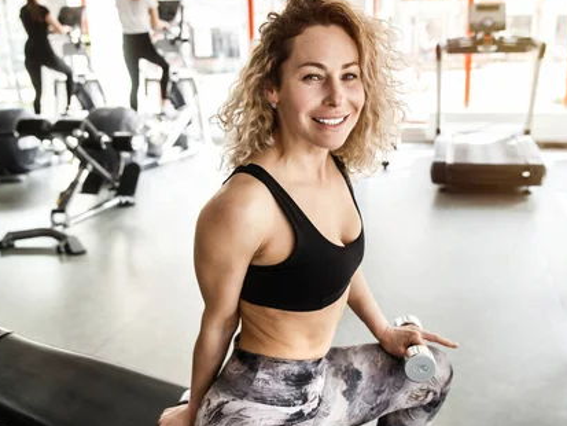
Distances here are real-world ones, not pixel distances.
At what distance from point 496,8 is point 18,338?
517 centimetres

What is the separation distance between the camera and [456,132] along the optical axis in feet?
19.8

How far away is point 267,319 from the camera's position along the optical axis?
1.11 meters

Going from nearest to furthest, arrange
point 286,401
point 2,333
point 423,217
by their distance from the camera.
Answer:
point 286,401, point 2,333, point 423,217

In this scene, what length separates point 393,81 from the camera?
4.22 feet

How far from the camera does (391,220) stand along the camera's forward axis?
13.4ft

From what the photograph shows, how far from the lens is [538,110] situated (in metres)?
6.73

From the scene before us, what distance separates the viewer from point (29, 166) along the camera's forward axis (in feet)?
18.6

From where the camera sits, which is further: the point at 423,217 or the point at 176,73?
the point at 176,73

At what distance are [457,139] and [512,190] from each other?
38.6 inches

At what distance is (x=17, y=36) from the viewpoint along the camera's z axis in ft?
29.7

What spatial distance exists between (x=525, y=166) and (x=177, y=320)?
2.98 m

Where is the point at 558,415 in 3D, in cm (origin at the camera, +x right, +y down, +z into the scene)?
(89, 65, 201)

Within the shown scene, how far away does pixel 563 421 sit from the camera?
198 centimetres

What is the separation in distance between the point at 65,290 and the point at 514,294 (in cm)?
220

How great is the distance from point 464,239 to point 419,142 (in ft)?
10.4

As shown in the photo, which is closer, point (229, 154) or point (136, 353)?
point (229, 154)

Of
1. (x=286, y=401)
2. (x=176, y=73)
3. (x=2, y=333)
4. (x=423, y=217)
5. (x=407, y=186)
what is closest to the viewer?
(x=286, y=401)

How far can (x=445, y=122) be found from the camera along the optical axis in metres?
6.71

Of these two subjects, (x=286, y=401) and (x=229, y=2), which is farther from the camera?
(x=229, y=2)

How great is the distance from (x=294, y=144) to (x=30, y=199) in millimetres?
4299

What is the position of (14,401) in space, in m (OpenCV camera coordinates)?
(-0.56, 0.39, 1.29)

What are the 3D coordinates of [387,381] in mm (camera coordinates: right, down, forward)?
(215, 347, 1283)
